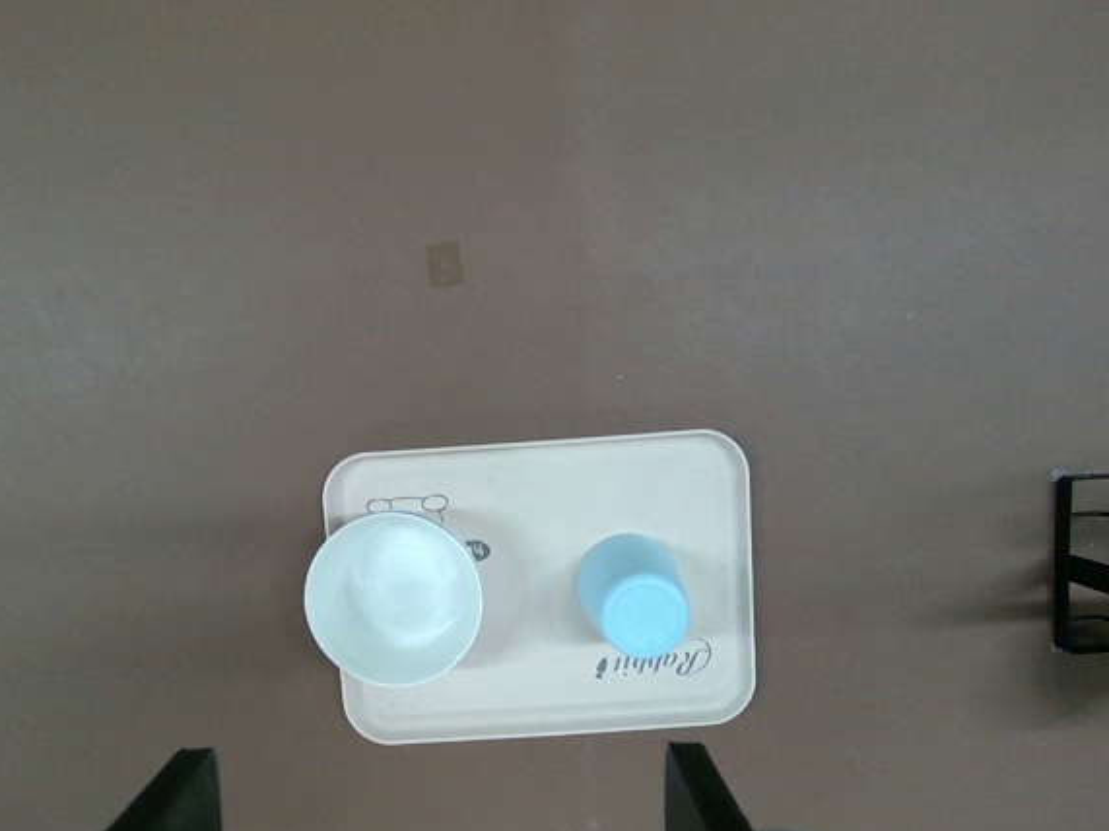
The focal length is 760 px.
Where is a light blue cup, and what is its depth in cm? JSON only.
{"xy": [628, 583], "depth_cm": 46.5}
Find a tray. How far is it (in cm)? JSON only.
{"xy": [529, 505], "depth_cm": 54.7}
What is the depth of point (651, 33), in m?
0.508
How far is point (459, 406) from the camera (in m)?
0.541
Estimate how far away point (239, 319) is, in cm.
53.8
